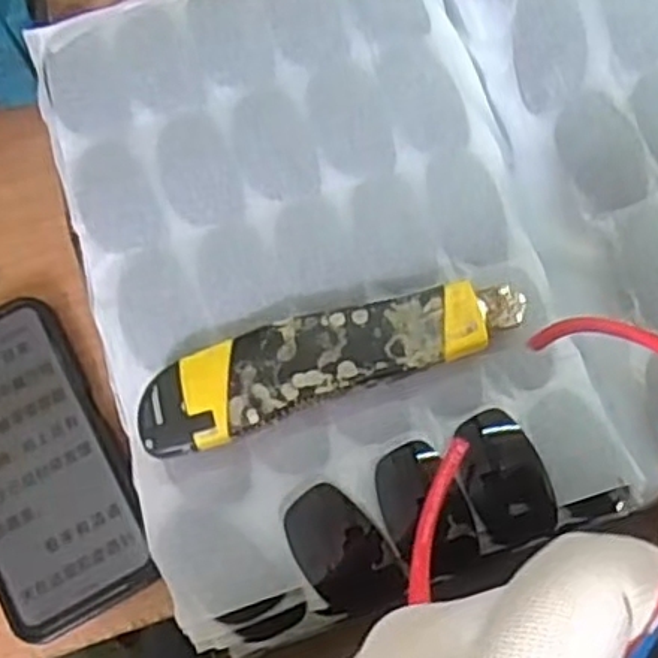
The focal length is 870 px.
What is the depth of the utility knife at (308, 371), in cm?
36.0
